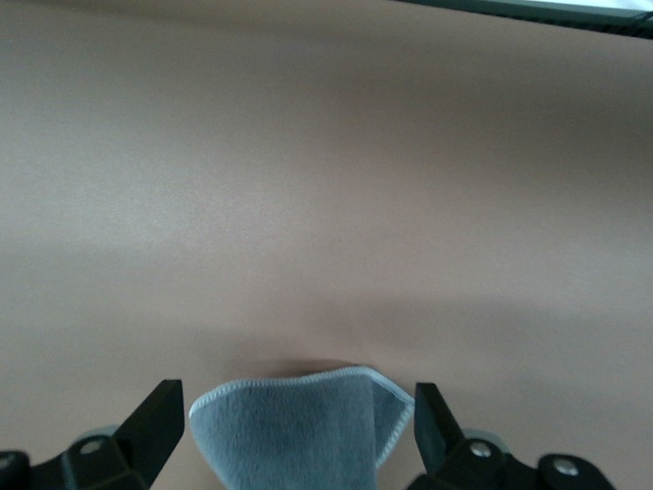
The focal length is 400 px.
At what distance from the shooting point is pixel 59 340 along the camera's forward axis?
0.270 m

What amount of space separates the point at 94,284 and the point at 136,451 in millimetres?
193

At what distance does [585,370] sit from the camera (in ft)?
0.864

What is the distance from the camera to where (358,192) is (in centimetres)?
27.0

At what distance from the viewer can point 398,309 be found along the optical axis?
26.8 cm

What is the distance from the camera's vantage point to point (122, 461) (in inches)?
4.02

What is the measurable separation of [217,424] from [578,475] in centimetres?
17.2

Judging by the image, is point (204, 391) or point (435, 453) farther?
point (204, 391)

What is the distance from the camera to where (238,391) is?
21.1 centimetres

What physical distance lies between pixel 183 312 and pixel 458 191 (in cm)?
20.6

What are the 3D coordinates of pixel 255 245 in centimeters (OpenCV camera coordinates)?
(-5.0, -0.1, 27.1)

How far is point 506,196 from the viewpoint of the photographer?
0.268 m

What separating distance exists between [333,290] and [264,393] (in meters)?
0.084

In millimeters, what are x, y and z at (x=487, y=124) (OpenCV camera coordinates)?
(108, -84, 269)

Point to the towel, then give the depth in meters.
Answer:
(296, 429), 0.213 meters

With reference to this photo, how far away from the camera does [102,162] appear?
274 mm
